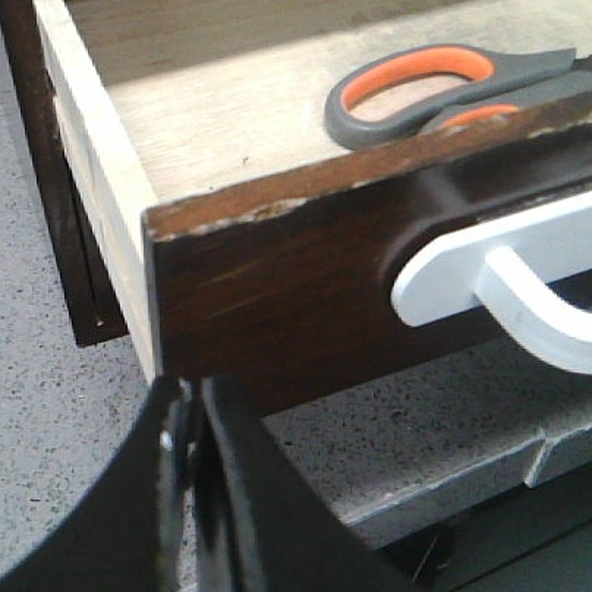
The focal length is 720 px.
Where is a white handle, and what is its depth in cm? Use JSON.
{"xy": [542, 268], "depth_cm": 18.0}
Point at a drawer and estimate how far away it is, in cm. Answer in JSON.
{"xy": [295, 280], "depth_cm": 16.0}
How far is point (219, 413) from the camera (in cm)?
9.7
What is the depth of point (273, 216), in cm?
14.4
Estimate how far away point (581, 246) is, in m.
0.179
